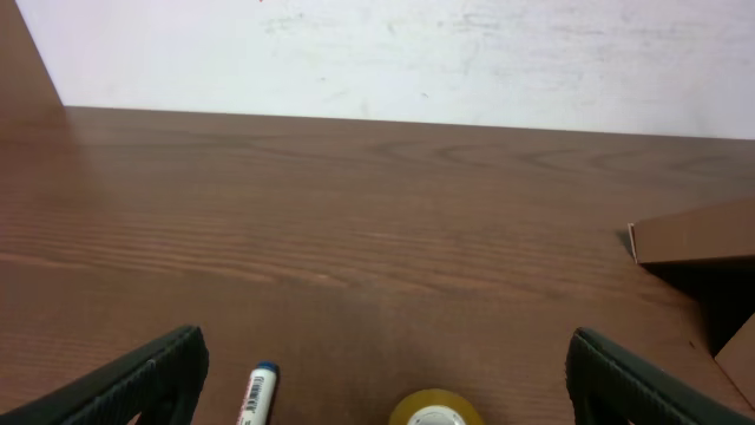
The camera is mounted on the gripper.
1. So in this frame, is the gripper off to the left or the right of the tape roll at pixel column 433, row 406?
left
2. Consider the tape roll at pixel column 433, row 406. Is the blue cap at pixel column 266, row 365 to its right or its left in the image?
left
